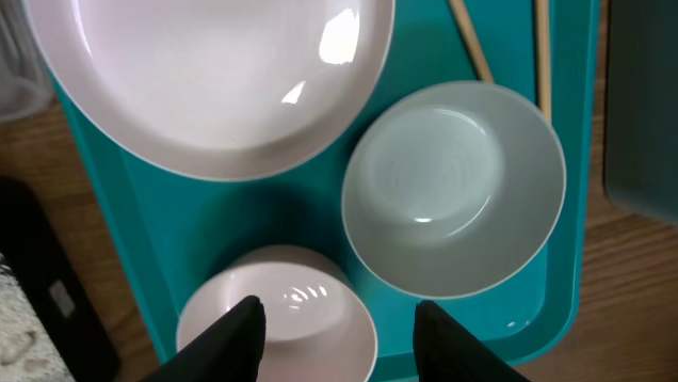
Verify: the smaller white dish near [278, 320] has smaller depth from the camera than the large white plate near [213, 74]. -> No.
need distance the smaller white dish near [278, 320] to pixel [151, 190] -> 12.5cm.
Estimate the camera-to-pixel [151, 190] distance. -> 22.7cm.
